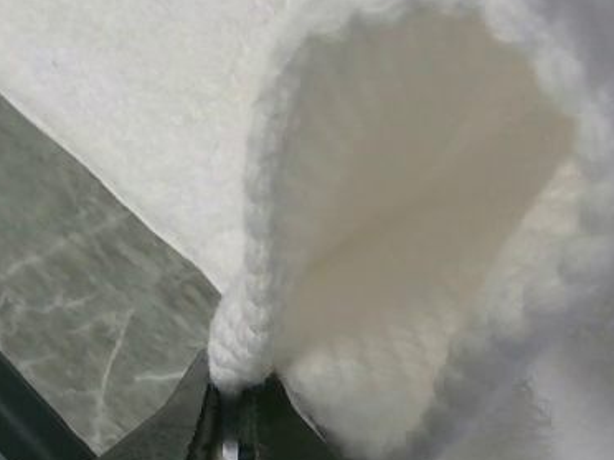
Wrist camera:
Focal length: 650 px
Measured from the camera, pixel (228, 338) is 0.122 metres away.
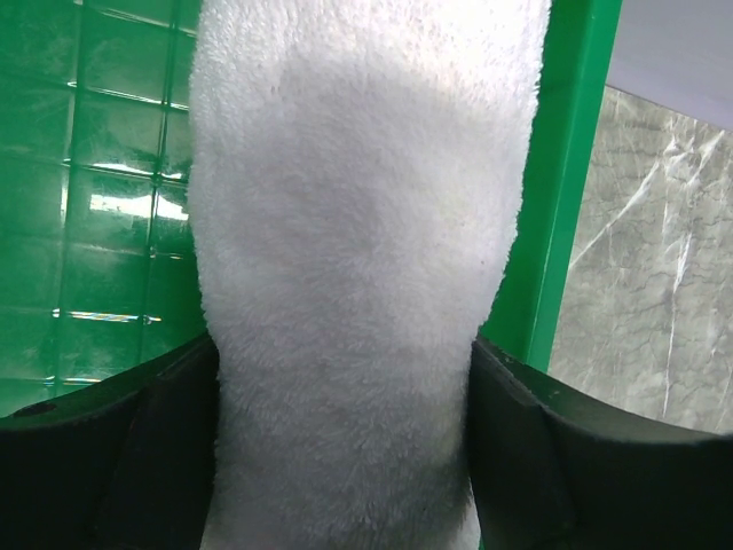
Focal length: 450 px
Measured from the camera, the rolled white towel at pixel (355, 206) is 0.094 metres away.
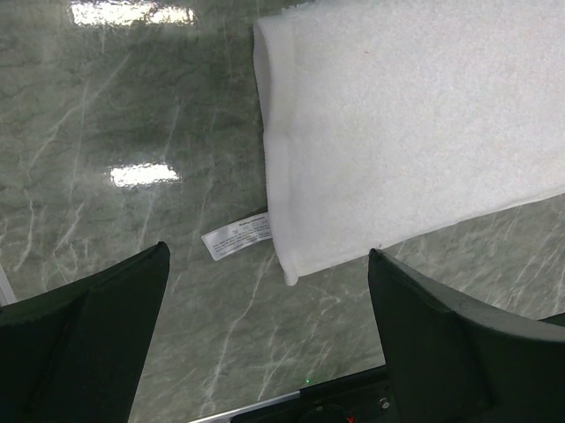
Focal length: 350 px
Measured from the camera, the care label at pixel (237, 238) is 0.281 metres away.
